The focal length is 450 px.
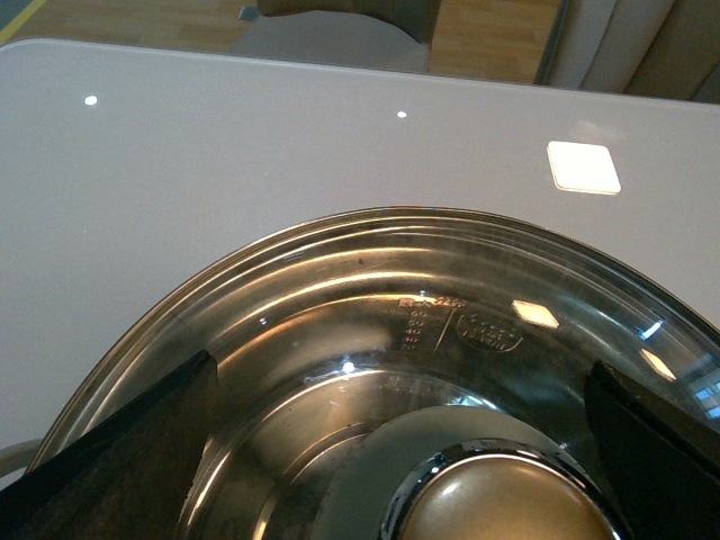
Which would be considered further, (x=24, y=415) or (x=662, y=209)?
(x=662, y=209)

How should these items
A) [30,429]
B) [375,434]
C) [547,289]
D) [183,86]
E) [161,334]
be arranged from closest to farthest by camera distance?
[375,434] → [161,334] → [547,289] → [30,429] → [183,86]

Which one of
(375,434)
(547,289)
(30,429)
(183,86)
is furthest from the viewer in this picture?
(183,86)

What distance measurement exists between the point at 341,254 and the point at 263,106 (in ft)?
1.08

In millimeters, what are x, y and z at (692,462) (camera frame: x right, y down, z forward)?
(54, 30, 72)

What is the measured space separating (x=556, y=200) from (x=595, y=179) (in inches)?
2.15

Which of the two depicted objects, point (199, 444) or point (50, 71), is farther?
point (50, 71)

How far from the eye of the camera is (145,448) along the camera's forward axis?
73 millimetres

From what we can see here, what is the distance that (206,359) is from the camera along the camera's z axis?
0.10 m

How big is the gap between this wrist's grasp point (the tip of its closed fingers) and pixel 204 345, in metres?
0.09

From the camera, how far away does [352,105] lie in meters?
0.46

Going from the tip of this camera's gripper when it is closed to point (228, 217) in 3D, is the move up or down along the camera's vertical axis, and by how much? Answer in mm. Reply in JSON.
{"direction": "up", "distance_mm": 70}

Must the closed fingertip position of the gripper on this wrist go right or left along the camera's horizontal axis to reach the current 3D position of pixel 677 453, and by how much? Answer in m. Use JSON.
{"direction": "right", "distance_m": 0.045}

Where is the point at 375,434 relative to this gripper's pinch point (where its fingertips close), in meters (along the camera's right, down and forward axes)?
(-0.005, 0.017, 0.007)

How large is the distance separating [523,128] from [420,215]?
32.4cm

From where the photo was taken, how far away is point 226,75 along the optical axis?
1.578 feet

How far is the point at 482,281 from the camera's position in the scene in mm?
188

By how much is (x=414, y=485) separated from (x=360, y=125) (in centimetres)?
41.5

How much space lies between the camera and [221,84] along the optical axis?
472mm

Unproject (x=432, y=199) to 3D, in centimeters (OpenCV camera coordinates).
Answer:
(6.5, -6.7, 39.6)

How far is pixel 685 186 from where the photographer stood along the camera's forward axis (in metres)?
0.43

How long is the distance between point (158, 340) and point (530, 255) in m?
0.15

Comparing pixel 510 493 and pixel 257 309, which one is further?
pixel 257 309

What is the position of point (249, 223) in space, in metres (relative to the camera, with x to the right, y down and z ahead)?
(-0.091, -0.044, 0.372)

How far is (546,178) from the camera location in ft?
1.38

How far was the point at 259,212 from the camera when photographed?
1.244 feet

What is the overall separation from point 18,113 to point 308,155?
29.0cm
